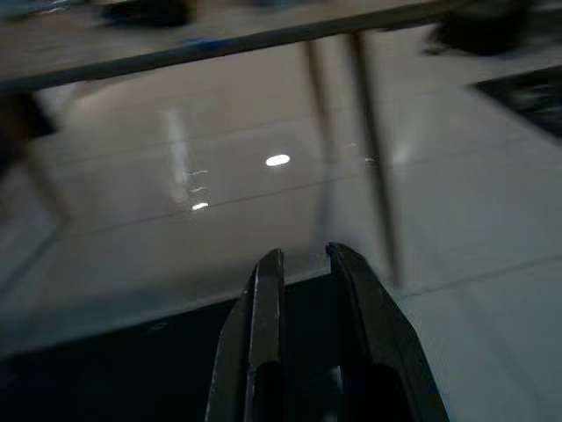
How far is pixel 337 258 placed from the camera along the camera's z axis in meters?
0.098

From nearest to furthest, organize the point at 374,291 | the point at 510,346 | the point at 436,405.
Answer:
the point at 436,405
the point at 374,291
the point at 510,346

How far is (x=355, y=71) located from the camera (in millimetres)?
698

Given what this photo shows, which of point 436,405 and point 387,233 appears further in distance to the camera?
point 387,233

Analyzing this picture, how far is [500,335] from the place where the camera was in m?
0.870

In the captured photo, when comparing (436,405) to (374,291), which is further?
(374,291)

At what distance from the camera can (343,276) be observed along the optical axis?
0.091 m

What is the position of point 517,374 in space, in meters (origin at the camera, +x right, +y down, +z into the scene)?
(0.534, 0.382, 0.810)

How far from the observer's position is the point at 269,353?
0.070m

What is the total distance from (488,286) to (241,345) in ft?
3.535

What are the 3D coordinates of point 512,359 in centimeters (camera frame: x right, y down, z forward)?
(53.6, 35.6, 83.2)

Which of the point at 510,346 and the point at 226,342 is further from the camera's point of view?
the point at 510,346

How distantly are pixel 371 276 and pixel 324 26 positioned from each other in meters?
0.514

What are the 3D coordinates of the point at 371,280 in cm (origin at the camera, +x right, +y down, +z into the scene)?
(2.4, 1.9, 9.4)

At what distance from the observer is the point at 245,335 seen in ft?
0.245

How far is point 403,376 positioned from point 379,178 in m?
0.781

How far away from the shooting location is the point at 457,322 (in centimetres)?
90.4

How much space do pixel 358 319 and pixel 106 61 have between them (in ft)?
1.803

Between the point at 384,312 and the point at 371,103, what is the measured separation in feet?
2.358

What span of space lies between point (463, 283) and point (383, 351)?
1050 mm

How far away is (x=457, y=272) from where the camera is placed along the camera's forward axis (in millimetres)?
1013

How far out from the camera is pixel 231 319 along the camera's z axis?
3.26 inches

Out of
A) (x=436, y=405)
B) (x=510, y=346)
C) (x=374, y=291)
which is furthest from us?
(x=510, y=346)
